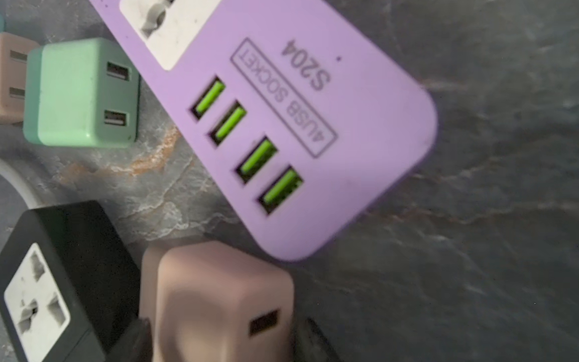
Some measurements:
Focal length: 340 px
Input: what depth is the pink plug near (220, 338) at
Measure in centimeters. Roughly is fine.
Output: Estimated at 8 centimeters.
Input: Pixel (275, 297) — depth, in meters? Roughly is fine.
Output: Roughly 0.09 meters from the viewpoint.
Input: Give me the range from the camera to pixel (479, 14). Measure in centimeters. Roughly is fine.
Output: Close to 10 centimeters.
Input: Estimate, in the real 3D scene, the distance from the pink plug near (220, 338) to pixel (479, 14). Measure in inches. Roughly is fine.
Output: Roughly 4 inches in a straight line.
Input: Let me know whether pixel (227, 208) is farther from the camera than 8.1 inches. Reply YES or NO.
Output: NO.
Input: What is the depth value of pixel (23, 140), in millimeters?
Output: The depth is 172 millimeters.
